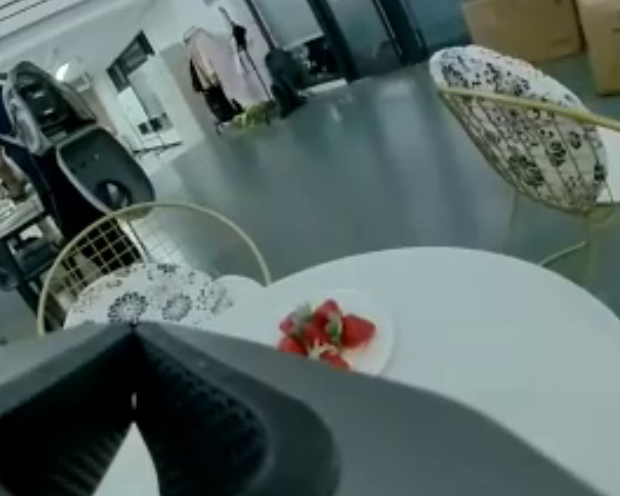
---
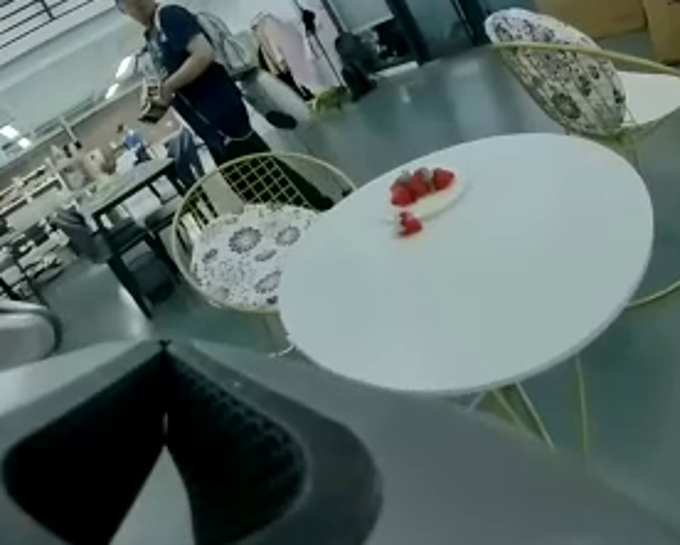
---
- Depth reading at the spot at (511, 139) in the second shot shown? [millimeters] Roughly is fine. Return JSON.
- {"value_mm": 618}
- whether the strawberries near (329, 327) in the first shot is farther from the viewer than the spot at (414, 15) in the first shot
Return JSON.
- {"value": false}
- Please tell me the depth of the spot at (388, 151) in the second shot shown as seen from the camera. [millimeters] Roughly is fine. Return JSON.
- {"value_mm": 2923}
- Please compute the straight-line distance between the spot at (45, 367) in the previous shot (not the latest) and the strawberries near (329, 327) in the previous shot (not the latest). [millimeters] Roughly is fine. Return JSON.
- {"value_mm": 240}
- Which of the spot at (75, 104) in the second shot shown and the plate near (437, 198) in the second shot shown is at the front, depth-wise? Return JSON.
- {"value": "plate near (437, 198) in the second shot shown"}
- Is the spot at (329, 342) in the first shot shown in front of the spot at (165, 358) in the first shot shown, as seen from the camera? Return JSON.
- {"value": false}
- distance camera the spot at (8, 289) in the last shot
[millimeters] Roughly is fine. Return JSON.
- {"value_mm": 2154}
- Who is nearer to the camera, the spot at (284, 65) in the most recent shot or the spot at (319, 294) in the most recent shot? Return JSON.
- {"value": "spot at (319, 294) in the most recent shot"}
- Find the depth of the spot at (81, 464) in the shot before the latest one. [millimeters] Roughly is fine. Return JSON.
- {"value_mm": 75}
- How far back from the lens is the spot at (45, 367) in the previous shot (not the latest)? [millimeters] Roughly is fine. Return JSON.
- {"value_mm": 65}
